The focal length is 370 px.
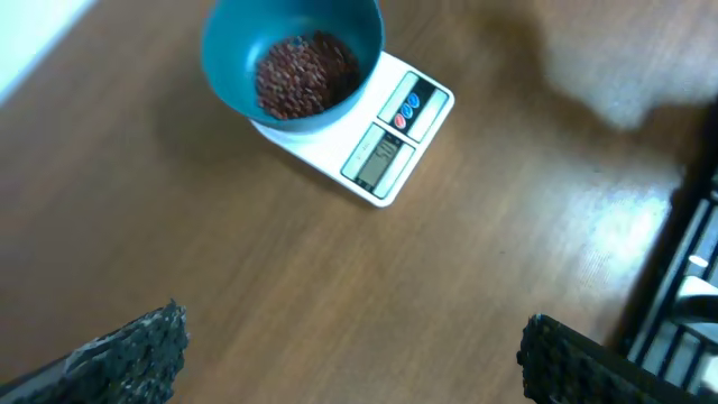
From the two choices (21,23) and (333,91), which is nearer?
(333,91)

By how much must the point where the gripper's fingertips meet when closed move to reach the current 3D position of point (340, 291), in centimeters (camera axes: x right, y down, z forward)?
(-1.9, 5.8, 28.2)

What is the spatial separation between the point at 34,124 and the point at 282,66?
1.075 feet

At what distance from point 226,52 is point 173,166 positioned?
0.149 metres

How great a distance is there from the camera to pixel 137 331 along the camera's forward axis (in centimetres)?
7.6

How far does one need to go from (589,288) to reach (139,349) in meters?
0.403

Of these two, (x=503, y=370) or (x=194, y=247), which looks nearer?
(x=503, y=370)

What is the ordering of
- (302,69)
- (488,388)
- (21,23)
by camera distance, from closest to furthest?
(488,388) < (302,69) < (21,23)

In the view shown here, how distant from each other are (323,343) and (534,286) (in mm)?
221

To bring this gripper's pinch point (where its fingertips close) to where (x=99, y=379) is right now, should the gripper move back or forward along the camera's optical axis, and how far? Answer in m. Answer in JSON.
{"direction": "back", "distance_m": 0.031}

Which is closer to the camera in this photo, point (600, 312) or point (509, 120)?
point (600, 312)

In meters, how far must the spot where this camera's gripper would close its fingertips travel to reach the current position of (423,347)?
0.293

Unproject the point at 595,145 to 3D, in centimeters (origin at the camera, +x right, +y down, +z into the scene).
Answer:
(25.8, -6.3, 39.7)

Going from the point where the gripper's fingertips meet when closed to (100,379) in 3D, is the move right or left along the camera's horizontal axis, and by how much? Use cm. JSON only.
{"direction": "left", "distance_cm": 4.6}

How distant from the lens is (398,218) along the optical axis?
15.39 inches

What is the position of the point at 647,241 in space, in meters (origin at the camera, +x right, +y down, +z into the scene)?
(0.296, 0.040, 0.371)

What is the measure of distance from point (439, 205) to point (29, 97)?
0.524 metres

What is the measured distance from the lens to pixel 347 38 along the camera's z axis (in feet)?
1.292

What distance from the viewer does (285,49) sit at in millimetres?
395

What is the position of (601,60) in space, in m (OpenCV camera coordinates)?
(0.281, -0.166, 0.420)

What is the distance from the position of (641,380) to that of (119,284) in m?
0.456

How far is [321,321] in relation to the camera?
371mm

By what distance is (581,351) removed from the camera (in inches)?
2.97

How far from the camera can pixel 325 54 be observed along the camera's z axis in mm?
390

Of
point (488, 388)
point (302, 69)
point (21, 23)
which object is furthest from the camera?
point (21, 23)

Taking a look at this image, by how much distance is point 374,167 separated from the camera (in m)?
0.386

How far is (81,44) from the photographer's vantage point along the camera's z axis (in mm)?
469
